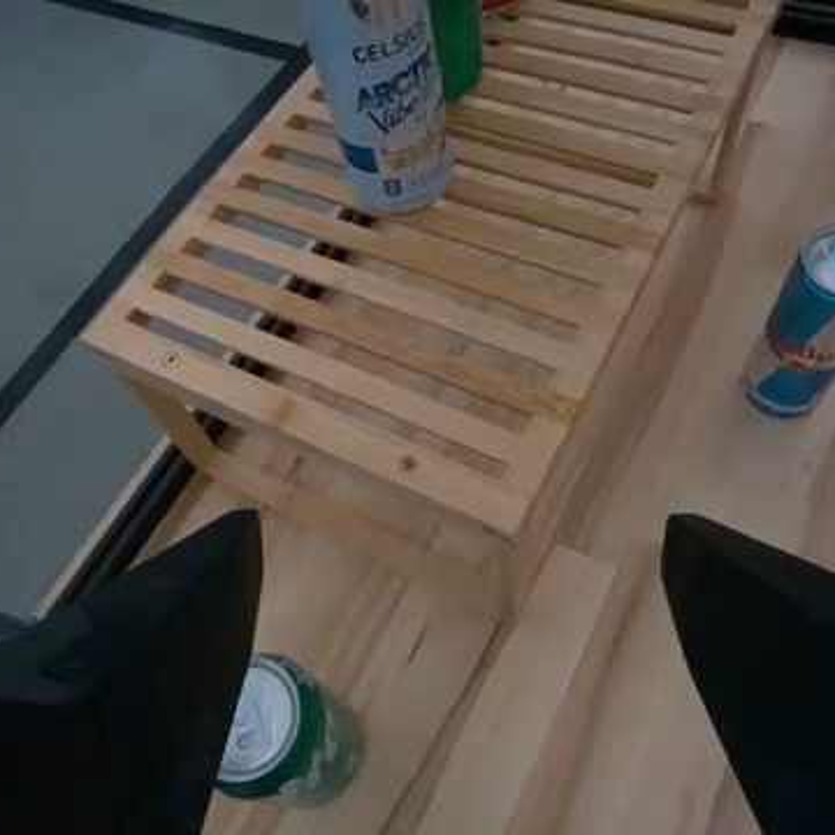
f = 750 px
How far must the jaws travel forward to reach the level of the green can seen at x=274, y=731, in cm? Roughly 16.9 centimeters ahead of the tips.
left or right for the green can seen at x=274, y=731 Going by the photo, left.
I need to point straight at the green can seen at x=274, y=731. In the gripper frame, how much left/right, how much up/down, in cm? Move the gripper 7.2 centimeters to the left and 18.6 centimeters down.
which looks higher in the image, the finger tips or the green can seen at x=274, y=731 The finger tips are higher in the image.
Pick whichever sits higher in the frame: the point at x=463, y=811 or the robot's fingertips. In the frame, the robot's fingertips appear higher than the point at x=463, y=811.
